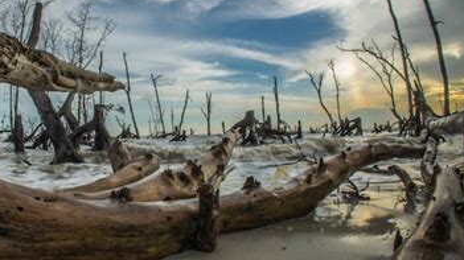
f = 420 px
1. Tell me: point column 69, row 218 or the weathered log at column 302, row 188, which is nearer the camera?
Point column 69, row 218
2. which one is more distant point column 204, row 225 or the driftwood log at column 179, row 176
The driftwood log at column 179, row 176
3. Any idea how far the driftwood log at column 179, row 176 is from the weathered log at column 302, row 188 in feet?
3.3 feet
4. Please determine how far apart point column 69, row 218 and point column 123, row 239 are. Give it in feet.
1.1 feet
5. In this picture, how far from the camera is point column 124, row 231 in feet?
7.5 feet
